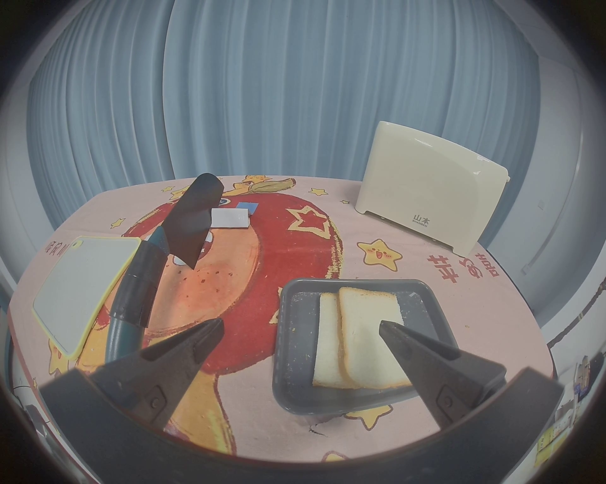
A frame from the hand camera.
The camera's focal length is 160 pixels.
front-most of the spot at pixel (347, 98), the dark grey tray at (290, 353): dark grey tray at (290, 353)
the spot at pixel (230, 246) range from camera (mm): 198
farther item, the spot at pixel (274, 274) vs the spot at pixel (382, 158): spot at pixel (382, 158)
